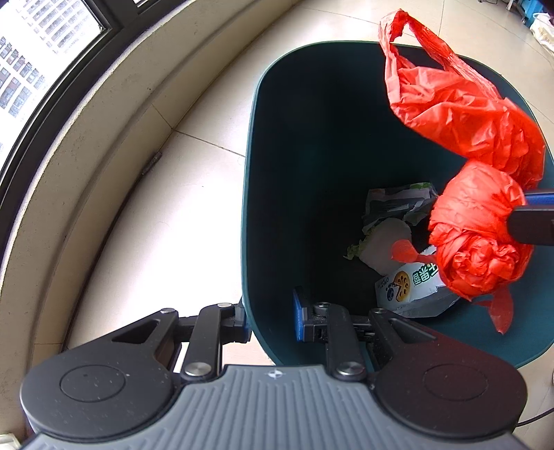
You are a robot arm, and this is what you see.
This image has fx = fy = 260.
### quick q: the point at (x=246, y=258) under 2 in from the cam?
no

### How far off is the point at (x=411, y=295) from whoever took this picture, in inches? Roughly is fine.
around 10 in

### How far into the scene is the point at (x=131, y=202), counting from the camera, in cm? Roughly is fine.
around 47 cm

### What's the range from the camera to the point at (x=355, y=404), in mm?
around 48 mm

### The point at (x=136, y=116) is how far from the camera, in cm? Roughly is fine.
around 42 cm

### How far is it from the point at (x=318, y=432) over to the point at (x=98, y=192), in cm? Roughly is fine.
around 52 cm

